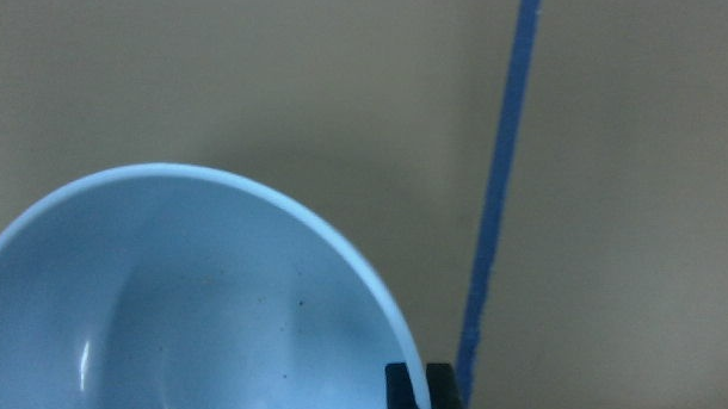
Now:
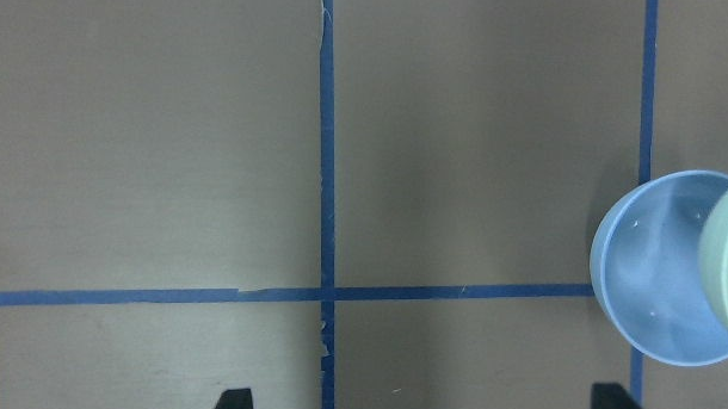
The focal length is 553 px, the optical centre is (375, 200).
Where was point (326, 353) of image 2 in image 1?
out of view
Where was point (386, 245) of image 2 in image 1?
out of view
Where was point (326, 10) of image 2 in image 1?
out of view
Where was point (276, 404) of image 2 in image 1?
out of view
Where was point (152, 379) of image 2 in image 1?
out of view
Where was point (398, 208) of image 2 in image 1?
out of view
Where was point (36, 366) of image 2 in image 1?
out of view
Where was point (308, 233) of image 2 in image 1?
out of view
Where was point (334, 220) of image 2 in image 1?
out of view
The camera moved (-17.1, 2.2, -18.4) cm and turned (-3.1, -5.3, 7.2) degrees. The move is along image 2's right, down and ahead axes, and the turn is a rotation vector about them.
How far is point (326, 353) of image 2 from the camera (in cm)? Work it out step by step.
Same point in image 1: out of view, so can't triangulate
Estimated depth ≈ 40.6 cm
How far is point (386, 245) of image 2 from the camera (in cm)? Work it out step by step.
Same point in image 1: out of view, so can't triangulate
Estimated depth ≈ 40.6 cm
